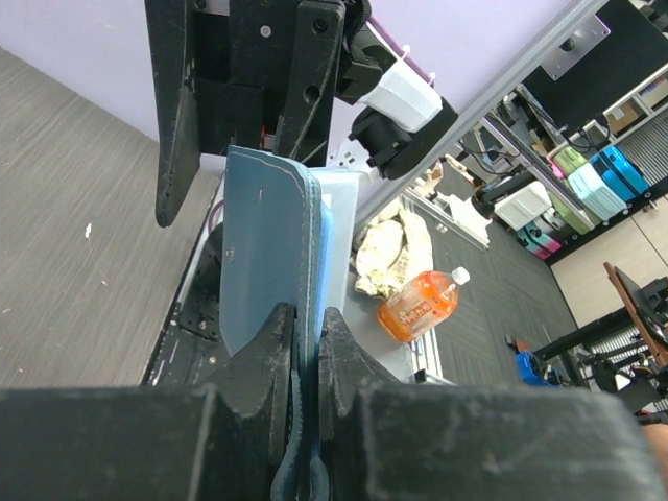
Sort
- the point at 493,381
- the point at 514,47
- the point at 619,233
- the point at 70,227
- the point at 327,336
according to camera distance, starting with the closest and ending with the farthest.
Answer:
the point at 327,336 < the point at 70,227 < the point at 514,47 < the point at 493,381 < the point at 619,233

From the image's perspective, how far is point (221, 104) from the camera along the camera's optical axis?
0.863 ft

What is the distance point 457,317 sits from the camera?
3.13 m

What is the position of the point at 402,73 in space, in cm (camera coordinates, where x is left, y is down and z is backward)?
(-6.7, -17.6, -45.2)

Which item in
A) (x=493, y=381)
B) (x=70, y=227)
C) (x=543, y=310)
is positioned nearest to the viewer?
(x=70, y=227)

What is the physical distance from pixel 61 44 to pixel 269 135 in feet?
2.29

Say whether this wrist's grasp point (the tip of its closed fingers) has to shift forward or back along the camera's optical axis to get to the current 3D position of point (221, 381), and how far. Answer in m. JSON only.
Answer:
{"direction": "back", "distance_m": 0.070}

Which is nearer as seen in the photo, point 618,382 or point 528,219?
point 618,382

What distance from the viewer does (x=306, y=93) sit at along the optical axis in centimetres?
23.6

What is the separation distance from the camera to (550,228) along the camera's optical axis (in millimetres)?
4852

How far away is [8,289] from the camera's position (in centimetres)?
51.7

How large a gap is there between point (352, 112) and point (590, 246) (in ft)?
15.67

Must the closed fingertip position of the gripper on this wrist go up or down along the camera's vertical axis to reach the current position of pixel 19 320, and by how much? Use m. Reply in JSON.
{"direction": "down", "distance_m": 0.064}

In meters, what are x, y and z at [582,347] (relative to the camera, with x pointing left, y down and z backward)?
(-2.166, 0.843, -4.025)

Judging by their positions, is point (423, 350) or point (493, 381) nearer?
point (423, 350)

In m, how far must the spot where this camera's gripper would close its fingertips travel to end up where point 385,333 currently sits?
0.83

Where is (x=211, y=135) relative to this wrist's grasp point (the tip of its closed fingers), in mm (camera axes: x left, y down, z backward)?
(65, -90, -127)

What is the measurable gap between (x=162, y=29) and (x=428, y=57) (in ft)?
2.06

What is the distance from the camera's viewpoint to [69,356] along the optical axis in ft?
1.70

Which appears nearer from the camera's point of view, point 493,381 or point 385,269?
point 385,269

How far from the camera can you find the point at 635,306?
2.78m

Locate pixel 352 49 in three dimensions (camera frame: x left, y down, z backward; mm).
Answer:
(-14, -156, -351)

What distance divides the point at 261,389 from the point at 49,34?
907mm

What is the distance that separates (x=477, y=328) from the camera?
3243mm

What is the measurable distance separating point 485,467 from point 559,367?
4.20 meters

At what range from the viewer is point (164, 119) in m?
0.23

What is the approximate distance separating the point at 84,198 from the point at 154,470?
740 millimetres
